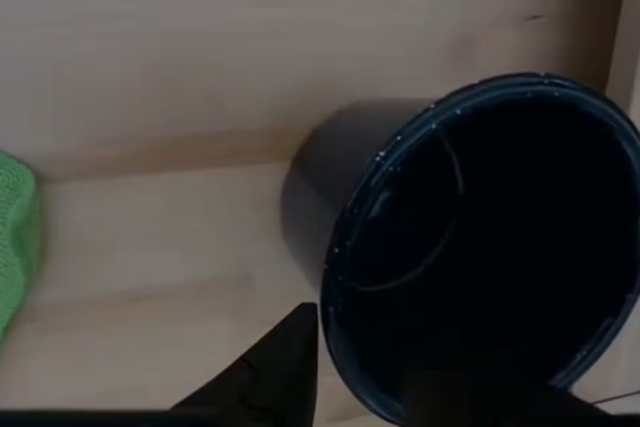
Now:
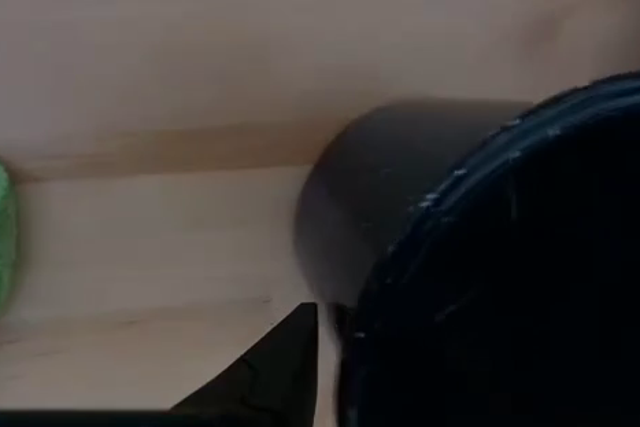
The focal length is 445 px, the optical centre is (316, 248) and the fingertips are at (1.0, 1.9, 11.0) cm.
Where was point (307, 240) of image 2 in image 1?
[290, 223]
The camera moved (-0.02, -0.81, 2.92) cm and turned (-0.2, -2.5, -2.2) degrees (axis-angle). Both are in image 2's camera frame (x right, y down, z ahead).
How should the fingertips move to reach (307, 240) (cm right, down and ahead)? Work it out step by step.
Match in image 1: (290, 223)
Lens distortion: small
Without the rotation = (290, 223) rotated by (0.2, 2.5, 2.2) degrees = (310, 221)
Disparity in y = 221 - 240 = -19 px
Pixels from centre = 221 - 248 = -27 px
Depth = (focal length * move down - pixels from centre * move ahead) / disparity = (445 * (-0.81) - (-27) * 2.92) / (-19) = (-360.45 - (-78.84)) / (-19) = -281.61 / (-19) = 14.8 cm
Right of the camera = (x - centre x) * depth / focal length = (307 - 316) * 14.8 / 445 = -0.3 cm
Down from the camera = (y - centre y) * depth / focal length = (240 - 248) * 14.8 / 445 = -0.3 cm
From the fingertips = (right, down, depth) - fingertips = (-0.3, -0.3, 14.8) - (1.0, 1.9, 11.0) = (-1.3, -2.2, 3.8) cm
Would the fingertips close on that exact spot? no
